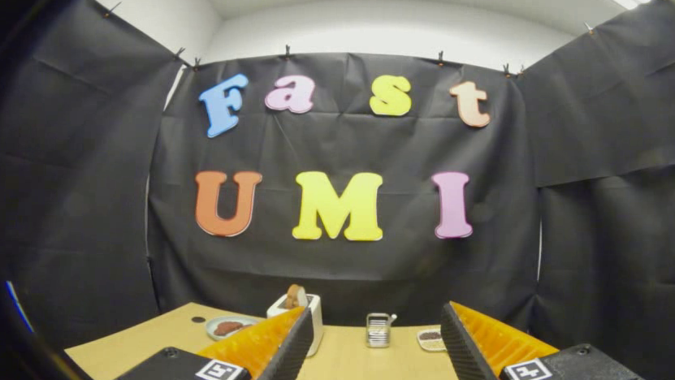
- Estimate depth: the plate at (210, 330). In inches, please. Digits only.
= 27.2
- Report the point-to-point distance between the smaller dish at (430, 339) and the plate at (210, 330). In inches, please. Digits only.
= 27.9
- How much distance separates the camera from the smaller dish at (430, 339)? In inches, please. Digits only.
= 25.5
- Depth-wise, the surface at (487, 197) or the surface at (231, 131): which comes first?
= surface at (487, 197)
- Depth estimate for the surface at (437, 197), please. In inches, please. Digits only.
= 39.3
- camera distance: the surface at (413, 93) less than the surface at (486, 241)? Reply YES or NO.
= NO.
